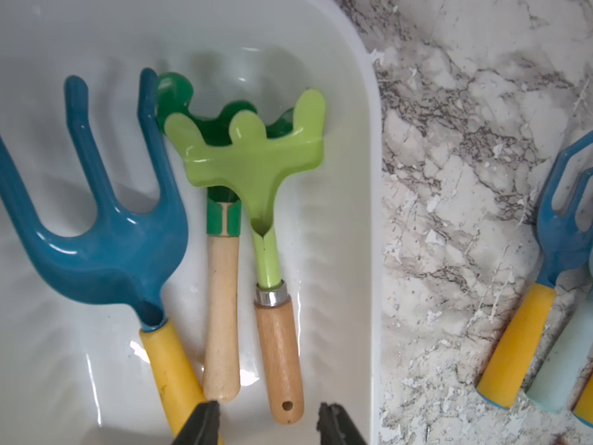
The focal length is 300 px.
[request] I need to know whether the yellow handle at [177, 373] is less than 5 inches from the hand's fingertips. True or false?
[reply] True
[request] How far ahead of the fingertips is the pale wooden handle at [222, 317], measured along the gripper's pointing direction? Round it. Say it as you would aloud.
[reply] Three inches
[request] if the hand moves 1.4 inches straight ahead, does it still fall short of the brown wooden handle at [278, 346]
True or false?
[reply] True
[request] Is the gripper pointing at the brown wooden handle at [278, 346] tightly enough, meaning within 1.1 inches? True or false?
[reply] False
